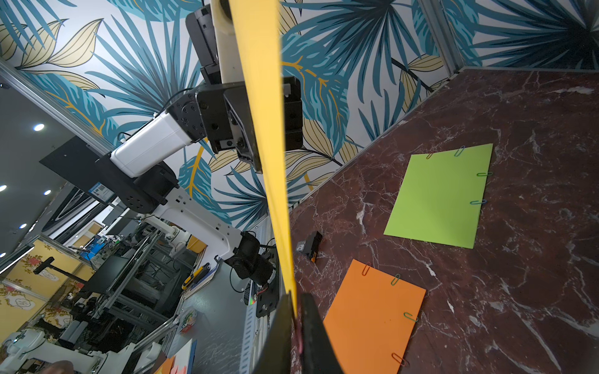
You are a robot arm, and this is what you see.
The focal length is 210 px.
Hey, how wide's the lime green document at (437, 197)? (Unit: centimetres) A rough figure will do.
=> 15 cm.
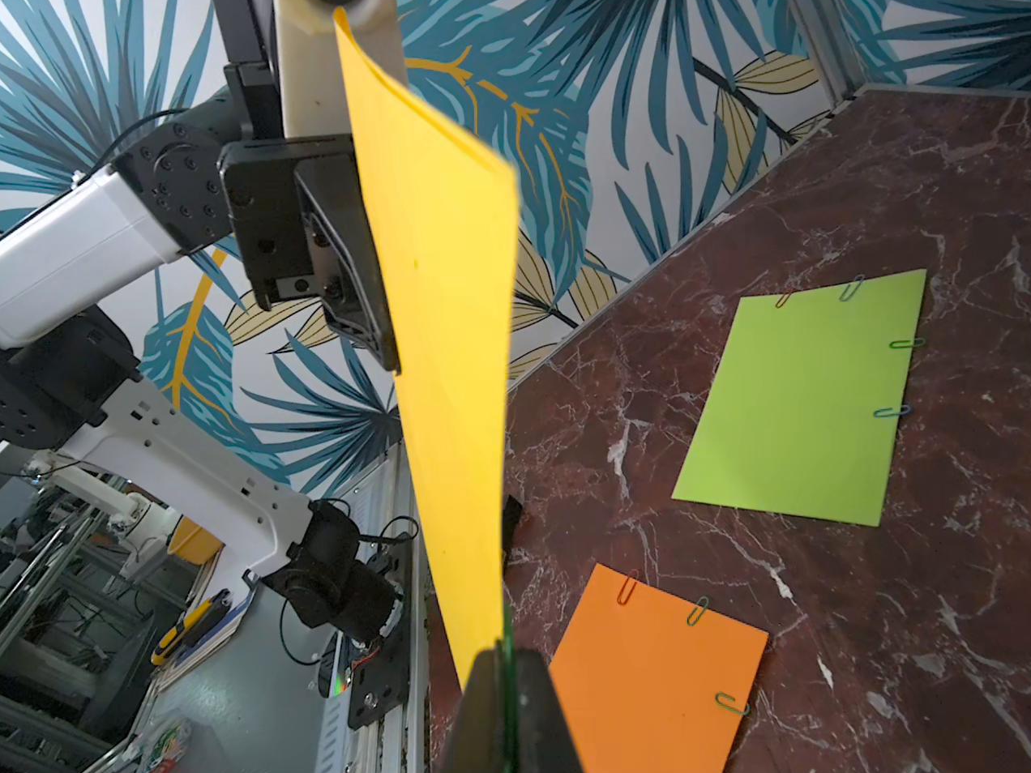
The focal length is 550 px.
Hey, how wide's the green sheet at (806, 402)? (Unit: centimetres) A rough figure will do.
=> 15 cm.
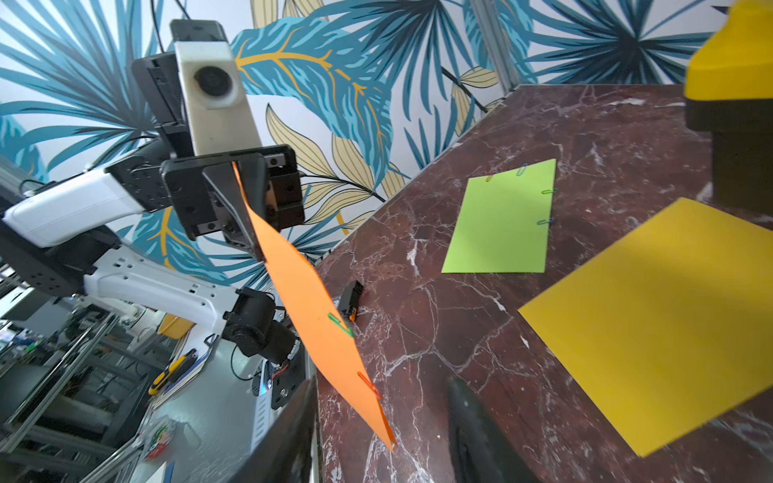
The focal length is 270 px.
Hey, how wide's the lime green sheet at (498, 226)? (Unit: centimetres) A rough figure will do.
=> 15 cm.
